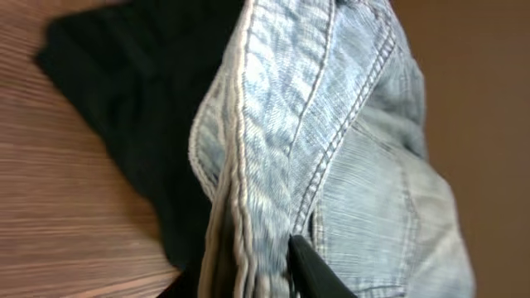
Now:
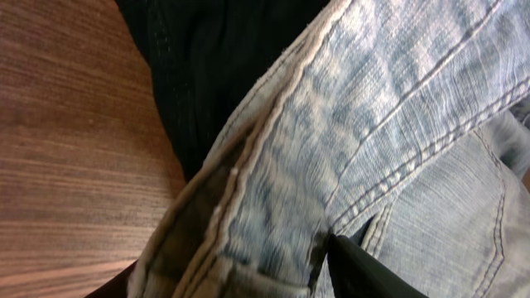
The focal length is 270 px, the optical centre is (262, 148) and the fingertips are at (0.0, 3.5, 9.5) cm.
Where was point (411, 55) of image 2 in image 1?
[294, 86]
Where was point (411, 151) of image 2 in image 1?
[319, 153]
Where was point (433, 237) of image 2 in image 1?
[362, 219]
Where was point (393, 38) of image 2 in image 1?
[277, 78]
